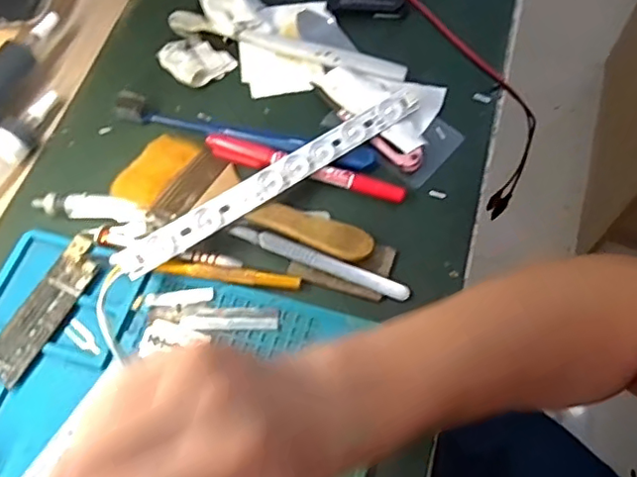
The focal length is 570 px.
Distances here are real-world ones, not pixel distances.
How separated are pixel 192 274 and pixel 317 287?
0.249 feet

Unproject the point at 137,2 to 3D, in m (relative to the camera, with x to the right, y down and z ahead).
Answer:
(-0.147, -0.191, 0.470)

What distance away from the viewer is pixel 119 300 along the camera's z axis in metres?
0.350

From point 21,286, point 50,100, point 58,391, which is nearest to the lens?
point 58,391

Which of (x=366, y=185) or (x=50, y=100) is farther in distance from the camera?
(x=50, y=100)

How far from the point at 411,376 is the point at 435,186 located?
6.34 inches

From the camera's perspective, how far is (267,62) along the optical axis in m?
0.429

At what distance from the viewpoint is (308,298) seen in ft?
1.138

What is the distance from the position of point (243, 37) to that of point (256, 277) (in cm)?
19.7

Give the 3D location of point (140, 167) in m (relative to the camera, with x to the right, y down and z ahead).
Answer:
(-0.114, -0.045, 0.371)

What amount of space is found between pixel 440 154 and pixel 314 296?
130mm

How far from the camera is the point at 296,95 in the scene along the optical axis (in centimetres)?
41.7

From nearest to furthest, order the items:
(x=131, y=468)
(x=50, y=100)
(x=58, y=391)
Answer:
1. (x=131, y=468)
2. (x=58, y=391)
3. (x=50, y=100)

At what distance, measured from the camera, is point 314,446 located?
0.190 m

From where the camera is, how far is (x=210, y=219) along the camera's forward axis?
353 millimetres

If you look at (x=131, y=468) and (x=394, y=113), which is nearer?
(x=131, y=468)

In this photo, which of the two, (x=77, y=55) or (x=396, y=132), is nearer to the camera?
(x=396, y=132)

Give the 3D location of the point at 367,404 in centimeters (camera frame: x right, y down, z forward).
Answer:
(2.0, 6.8, 23.4)

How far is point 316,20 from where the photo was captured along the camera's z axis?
1.443 ft

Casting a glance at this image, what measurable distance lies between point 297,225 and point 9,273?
182 mm

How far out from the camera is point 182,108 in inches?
16.46

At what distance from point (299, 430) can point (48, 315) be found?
224 millimetres

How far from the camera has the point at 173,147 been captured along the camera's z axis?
0.387 m
